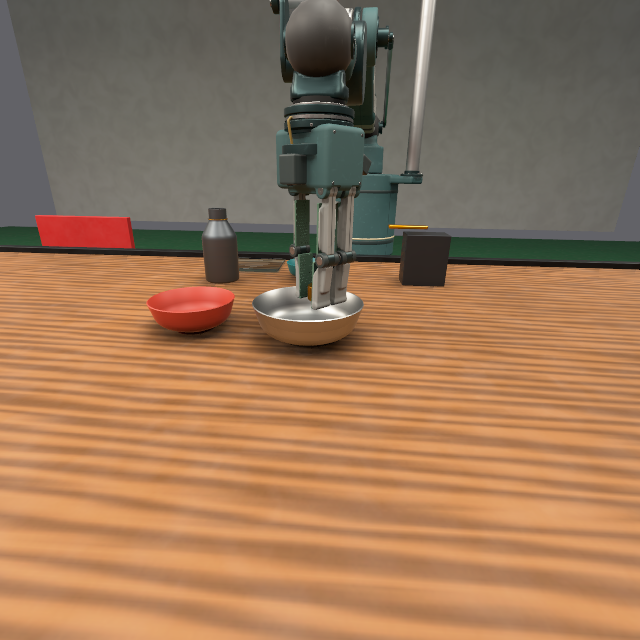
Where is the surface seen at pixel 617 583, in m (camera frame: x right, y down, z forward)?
(0.190, 0.168, 0.235)

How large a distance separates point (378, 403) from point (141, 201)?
8927 millimetres

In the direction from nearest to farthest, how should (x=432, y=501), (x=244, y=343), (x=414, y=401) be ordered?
1. (x=432, y=501)
2. (x=414, y=401)
3. (x=244, y=343)

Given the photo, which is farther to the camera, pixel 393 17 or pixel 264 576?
pixel 393 17

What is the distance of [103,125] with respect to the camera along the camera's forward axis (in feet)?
24.522

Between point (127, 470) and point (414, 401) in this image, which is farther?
point (414, 401)

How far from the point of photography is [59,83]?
7.245 metres

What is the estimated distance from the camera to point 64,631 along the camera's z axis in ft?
0.673

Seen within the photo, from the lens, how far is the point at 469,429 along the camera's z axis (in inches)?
14.84

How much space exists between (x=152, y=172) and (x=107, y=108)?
4.563 feet

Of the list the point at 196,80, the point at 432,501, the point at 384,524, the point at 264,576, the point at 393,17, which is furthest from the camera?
the point at 196,80

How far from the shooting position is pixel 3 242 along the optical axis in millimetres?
5375

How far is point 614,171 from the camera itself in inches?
286.02

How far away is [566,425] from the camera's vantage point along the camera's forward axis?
0.386m

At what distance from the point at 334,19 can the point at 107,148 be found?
29.726 ft

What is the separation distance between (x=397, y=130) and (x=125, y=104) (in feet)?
17.764

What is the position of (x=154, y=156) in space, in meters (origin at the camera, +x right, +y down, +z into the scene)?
(-3.432, -3.390, 7.633)

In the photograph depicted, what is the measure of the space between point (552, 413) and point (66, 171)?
32.454 feet

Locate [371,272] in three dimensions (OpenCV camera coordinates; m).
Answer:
(0.140, -0.129, 1.000)

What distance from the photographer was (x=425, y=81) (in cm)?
134.2

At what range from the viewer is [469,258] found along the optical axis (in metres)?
1.109

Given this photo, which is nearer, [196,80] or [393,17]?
[393,17]

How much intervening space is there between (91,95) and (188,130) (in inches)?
77.96
